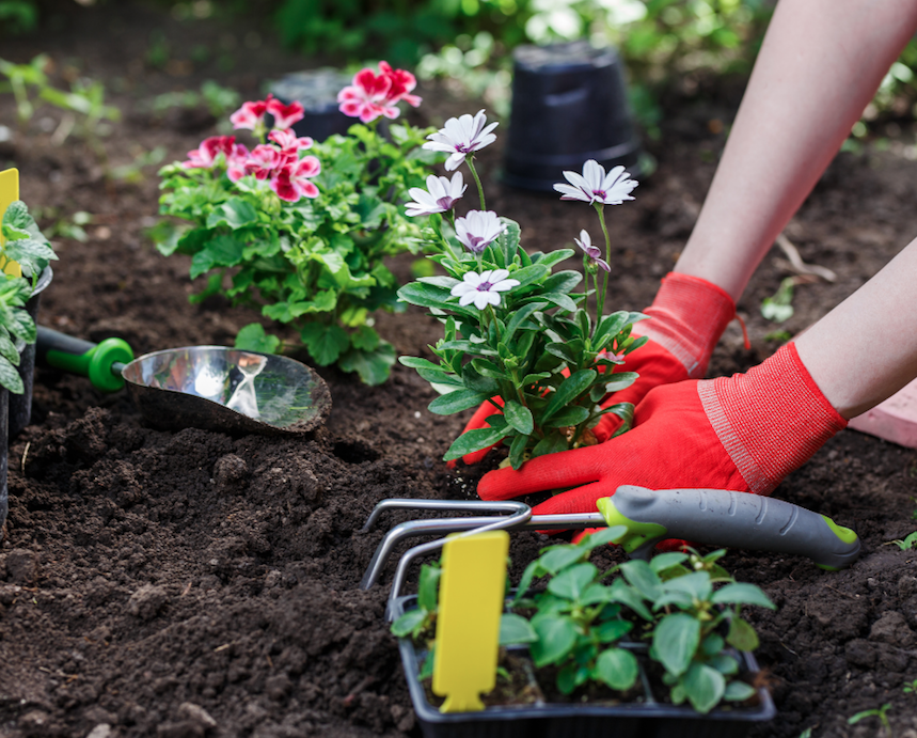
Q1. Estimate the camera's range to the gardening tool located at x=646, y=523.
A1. 0.661 metres

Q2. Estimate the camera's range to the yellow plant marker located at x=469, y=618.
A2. 0.551 metres

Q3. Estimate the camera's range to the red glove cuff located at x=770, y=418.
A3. 0.718 metres

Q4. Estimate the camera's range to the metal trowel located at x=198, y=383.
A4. 0.795 metres

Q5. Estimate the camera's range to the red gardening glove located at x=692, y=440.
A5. 0.723 metres

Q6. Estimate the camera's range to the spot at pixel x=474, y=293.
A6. 0.633 metres

